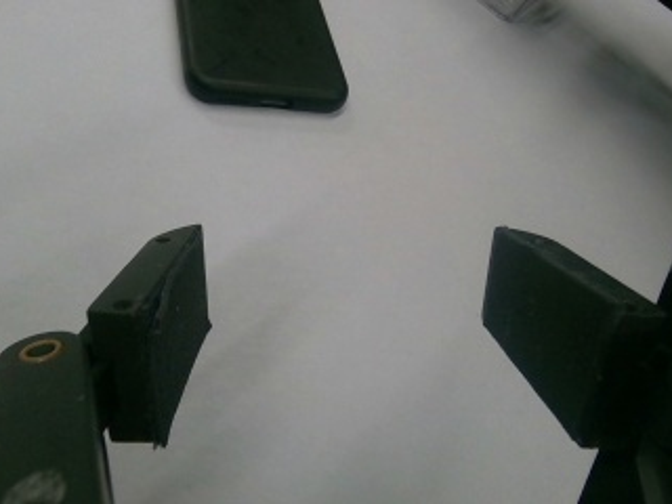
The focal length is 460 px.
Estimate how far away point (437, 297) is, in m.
0.192
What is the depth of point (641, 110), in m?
0.326
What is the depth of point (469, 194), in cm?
22.8
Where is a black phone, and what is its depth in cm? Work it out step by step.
Location: (261, 61)
Edge pixels: (183, 55), (337, 55)
Size in pixels = 337 - 183 = 154 px
Real size ≈ 7.6 cm
Distance from the camera = focal length · real size / size in pixels = 460 · 7.6 / 154 = 22.7 cm
